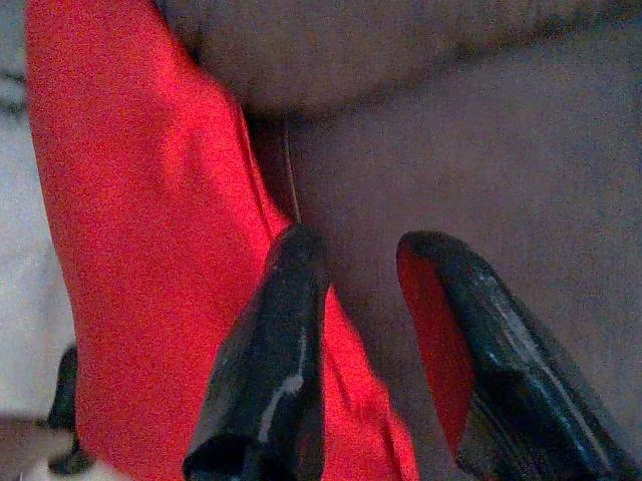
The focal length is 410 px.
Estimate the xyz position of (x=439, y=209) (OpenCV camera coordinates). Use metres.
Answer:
(0.075, -0.015, 0.253)

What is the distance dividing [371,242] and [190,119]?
129 mm

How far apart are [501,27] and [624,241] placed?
14.5 cm

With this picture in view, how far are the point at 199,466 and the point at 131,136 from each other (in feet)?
0.72

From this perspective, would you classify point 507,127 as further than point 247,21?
Yes

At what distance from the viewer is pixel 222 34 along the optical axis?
0.20 meters

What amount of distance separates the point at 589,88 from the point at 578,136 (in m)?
0.04

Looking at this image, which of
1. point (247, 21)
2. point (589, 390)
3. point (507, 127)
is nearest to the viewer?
point (589, 390)

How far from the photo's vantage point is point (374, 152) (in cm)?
26.5

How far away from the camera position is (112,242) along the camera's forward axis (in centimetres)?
23.8

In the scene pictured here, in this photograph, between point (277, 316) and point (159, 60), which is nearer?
point (277, 316)

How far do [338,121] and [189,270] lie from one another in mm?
122

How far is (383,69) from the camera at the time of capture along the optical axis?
224 millimetres

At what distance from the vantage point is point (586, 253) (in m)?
0.24

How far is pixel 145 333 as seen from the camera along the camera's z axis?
0.747 ft

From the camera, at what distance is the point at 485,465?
6.3 cm

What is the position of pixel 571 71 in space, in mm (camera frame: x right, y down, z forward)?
(167, -108, 268)

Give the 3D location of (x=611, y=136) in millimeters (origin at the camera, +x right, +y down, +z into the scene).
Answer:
(185, -62, 258)

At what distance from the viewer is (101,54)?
0.25 meters

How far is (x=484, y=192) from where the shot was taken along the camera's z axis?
9.91 inches

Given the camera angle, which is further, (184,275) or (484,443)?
(184,275)

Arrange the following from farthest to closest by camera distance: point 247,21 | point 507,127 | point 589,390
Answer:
point 507,127
point 247,21
point 589,390
